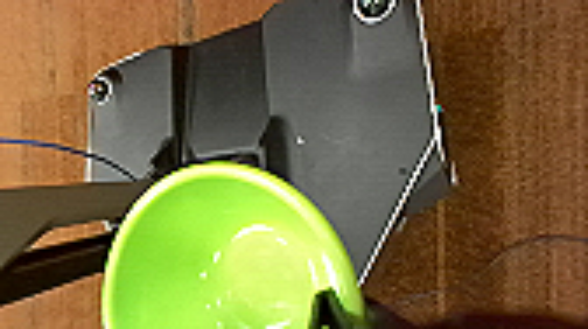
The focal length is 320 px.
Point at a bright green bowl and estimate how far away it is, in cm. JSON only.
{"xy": [229, 253], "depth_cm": 17.6}
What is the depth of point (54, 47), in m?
1.12
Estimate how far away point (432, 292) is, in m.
0.68
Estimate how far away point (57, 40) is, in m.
1.11
